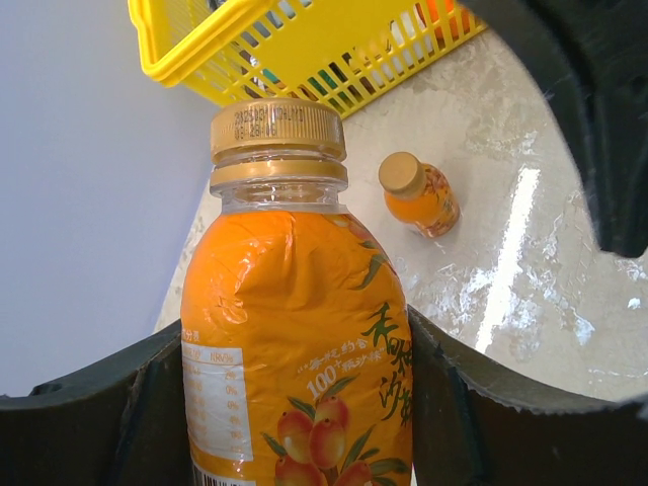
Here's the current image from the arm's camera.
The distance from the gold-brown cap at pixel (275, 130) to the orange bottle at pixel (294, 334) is 5.0 centimeters.
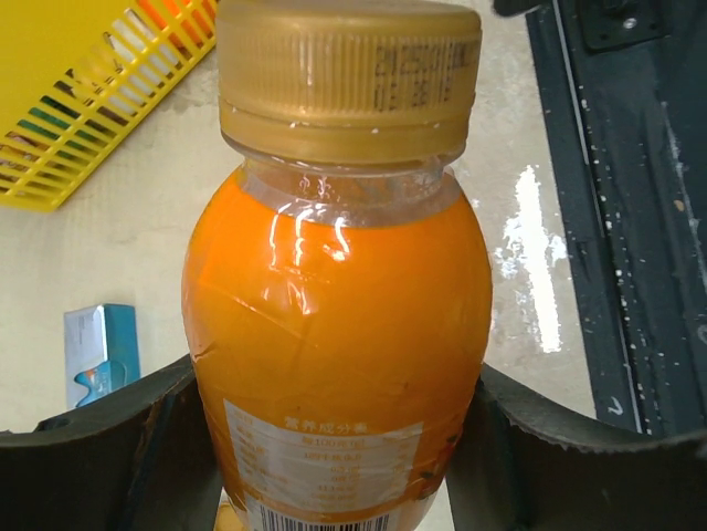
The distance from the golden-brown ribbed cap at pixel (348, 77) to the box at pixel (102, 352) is 43.5 centimeters.
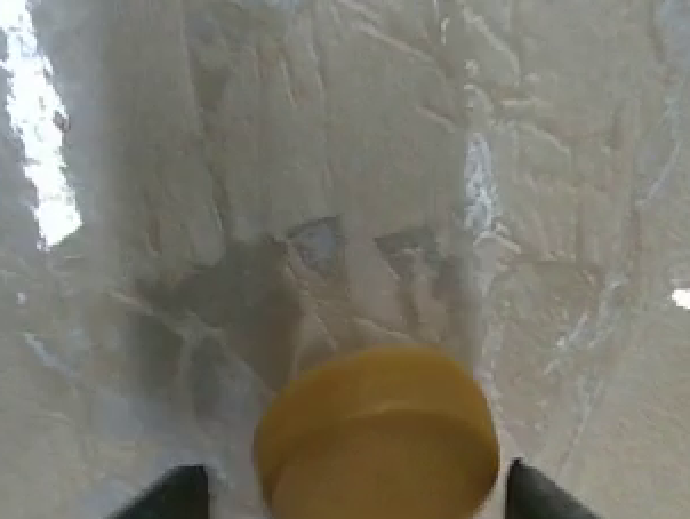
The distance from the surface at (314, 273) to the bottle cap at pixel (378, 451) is 3.3 centimeters.
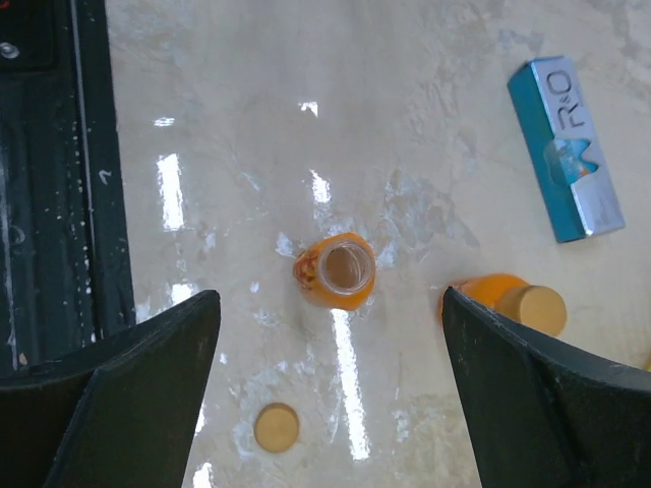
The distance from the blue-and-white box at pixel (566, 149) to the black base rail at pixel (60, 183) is 48.2 centimeters.
